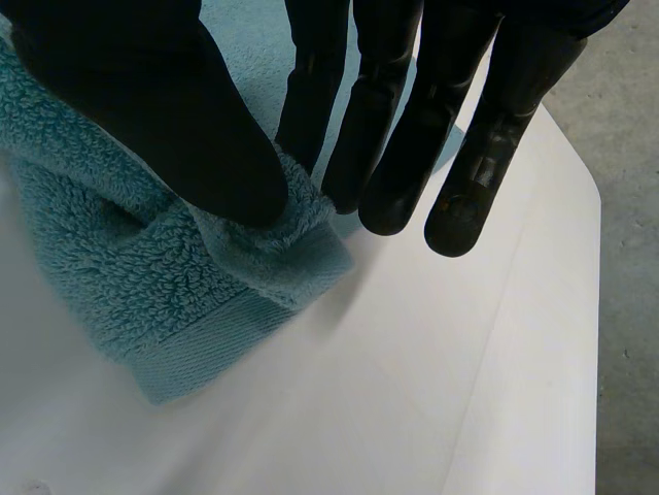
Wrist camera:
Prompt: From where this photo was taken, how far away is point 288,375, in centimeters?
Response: 14.8 cm

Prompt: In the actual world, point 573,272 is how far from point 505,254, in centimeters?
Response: 13.1 cm

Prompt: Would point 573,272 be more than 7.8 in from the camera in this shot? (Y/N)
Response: Y

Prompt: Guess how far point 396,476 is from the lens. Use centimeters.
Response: 16.3 cm

